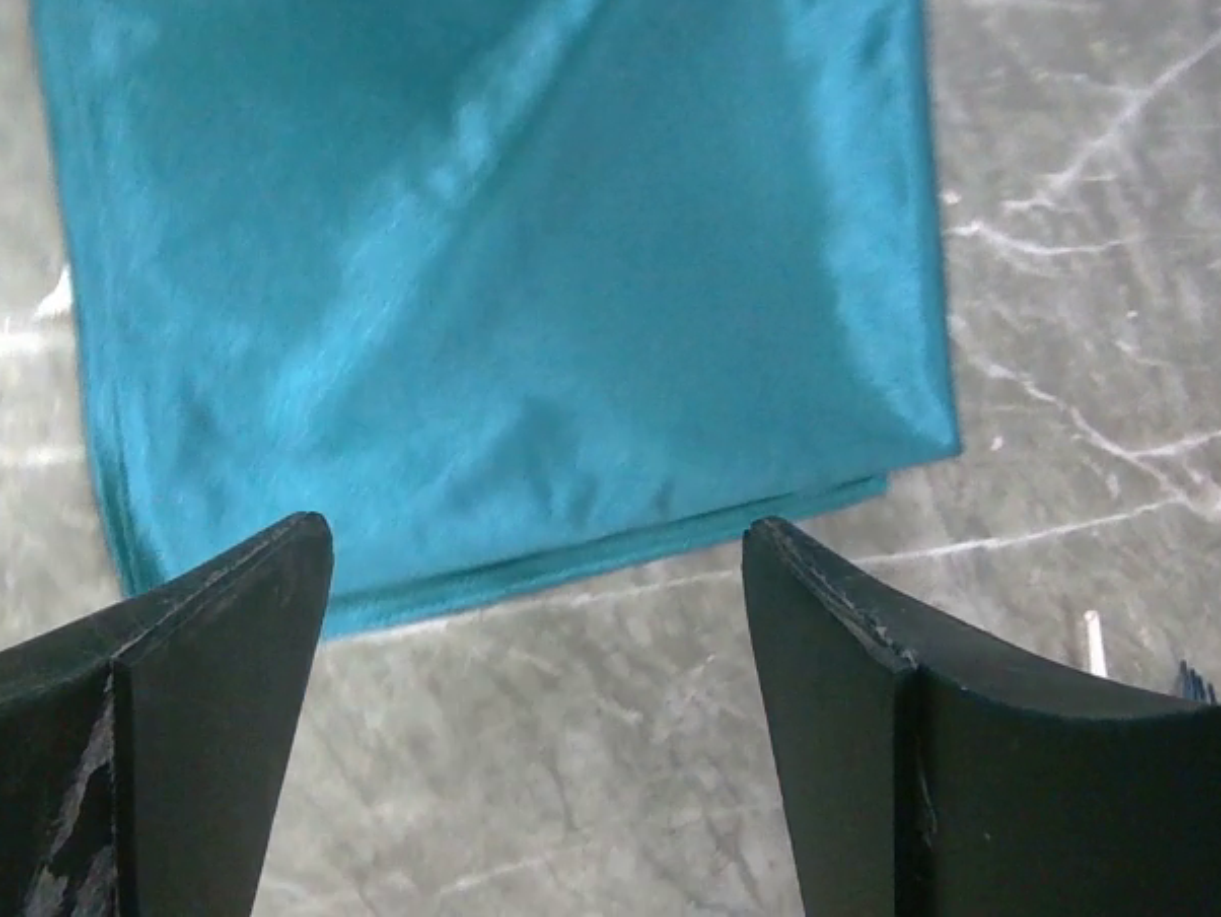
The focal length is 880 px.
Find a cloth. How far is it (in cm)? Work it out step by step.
Location: (497, 191)
Opposite edges: (76, 297), (937, 227)
Size in the image = sqrt((937 - 76)**2 + (297 - 227)**2) = 864 px
Real size ~ 25.1 cm
Distance from the camera = focal length * real size / size in the image = 880 * 25.1 / 864 = 25.6 cm
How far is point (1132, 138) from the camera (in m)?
0.315
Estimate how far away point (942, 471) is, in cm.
29.6
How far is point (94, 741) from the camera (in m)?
0.076
